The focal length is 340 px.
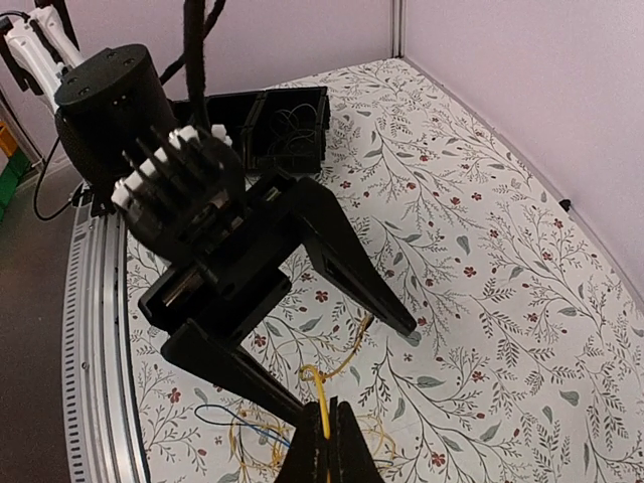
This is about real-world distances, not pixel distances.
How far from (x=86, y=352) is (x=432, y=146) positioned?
2.179ft

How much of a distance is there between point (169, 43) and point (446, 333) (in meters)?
0.79

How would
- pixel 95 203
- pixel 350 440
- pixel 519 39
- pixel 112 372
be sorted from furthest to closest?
pixel 95 203 > pixel 519 39 > pixel 112 372 > pixel 350 440

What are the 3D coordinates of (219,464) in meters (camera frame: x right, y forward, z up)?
(-0.116, 0.315, -0.252)

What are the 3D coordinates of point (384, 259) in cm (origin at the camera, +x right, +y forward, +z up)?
(8.3, 45.7, -2.7)

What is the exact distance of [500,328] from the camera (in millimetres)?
379

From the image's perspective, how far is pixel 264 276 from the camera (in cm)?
18.7

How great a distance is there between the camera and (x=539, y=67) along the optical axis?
1.467 feet

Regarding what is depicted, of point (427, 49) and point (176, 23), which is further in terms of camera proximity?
point (427, 49)

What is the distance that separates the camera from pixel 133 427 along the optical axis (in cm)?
34.1

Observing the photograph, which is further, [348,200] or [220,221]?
[348,200]

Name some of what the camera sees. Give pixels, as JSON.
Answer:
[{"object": "thin yellow cable", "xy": [324, 413]}, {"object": "hanging strands", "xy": [347, 360]}]

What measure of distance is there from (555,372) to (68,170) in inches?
40.51

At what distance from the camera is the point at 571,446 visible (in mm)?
277

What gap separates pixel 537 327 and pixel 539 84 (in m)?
0.40

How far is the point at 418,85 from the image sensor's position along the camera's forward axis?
28.29 inches

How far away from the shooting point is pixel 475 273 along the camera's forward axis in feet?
1.41

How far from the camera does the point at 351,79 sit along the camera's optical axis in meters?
0.75
